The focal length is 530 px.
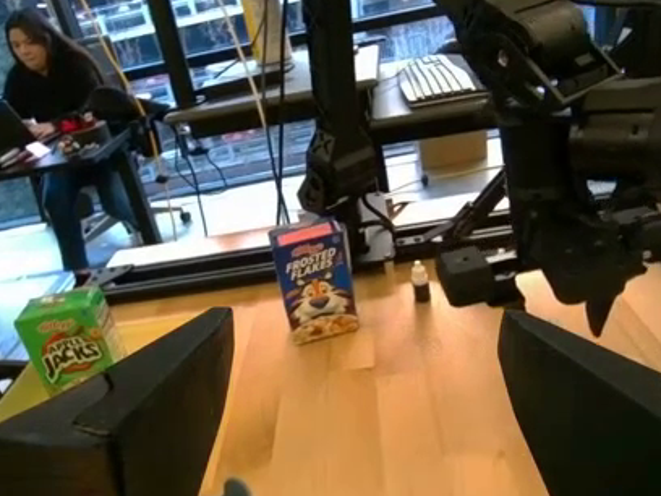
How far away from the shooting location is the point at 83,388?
0.069 meters

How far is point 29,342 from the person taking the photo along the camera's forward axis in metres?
0.488

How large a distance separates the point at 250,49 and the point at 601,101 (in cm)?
124.6

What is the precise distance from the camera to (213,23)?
10.288 feet

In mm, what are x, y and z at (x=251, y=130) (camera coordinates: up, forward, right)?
(247, 1094, -166)

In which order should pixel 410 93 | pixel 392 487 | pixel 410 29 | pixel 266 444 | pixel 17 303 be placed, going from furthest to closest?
pixel 410 29 → pixel 17 303 → pixel 410 93 → pixel 266 444 → pixel 392 487

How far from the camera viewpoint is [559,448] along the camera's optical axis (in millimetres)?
86

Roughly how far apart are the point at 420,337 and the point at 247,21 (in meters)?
1.163

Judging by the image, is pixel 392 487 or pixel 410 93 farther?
pixel 410 93

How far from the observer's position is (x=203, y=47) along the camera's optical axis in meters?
3.199

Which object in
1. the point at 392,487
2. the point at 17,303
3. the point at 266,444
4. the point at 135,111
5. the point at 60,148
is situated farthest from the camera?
the point at 17,303

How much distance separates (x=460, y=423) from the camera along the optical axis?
1.448 feet

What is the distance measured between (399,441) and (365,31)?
3128 mm

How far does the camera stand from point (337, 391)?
500mm

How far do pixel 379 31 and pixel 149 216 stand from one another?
1.820 meters

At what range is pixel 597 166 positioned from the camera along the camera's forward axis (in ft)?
1.136

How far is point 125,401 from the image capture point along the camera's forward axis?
6.6cm

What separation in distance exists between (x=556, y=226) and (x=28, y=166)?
1.947m

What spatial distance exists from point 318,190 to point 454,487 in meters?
0.361

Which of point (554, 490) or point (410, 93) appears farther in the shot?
point (410, 93)

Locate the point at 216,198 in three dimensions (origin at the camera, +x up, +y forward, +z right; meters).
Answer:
(0.299, 3.136, -0.688)

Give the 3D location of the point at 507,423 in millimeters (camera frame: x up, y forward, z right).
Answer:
(-143, 432, 144)

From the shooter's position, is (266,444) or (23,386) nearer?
(266,444)
